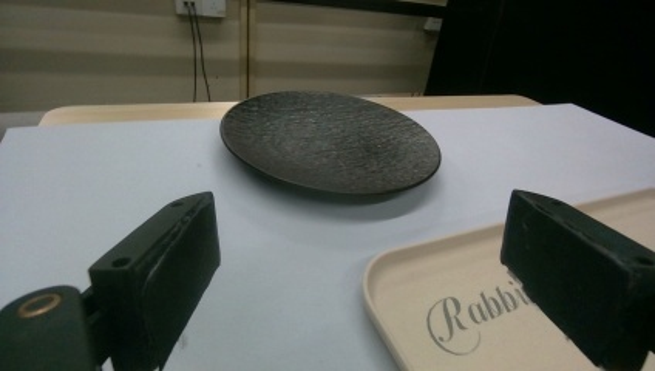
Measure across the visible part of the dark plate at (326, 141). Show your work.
Physical span ≈ 20.0 cm
Edge pixels: (221, 124), (439, 160)
Apparent span = √((439 - 221)² + (160 - 124)²) = 221 px
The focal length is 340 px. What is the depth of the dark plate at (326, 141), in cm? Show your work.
Distance from the camera = focal length · physical span / apparent span = 340 · 20.0 / 221 = 30.8 cm
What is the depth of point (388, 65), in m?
1.75
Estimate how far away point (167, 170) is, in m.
0.27
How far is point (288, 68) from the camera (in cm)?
152.2
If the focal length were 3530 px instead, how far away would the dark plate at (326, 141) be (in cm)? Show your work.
Distance from the camera = focal length · physical span / apparent span = 3530 · 20.0 / 221 = 319.5 cm
